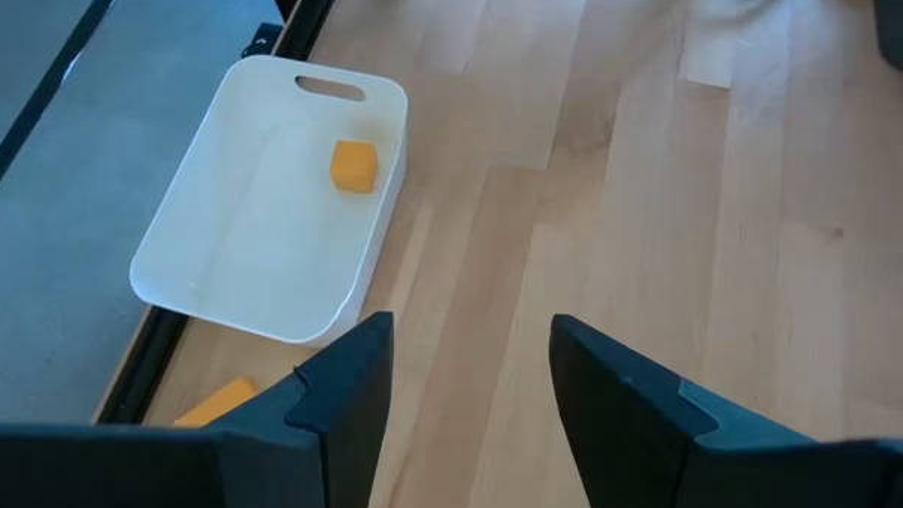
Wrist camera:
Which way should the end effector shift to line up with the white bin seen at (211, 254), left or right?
Left.
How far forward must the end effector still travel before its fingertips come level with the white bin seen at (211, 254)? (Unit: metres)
0.269 metres.
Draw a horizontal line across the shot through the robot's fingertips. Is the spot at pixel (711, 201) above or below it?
Above.
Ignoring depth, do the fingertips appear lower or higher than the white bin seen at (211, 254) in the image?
Lower.
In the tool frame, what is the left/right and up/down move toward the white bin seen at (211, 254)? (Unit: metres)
Left by 0.188 metres and down by 0.080 metres.
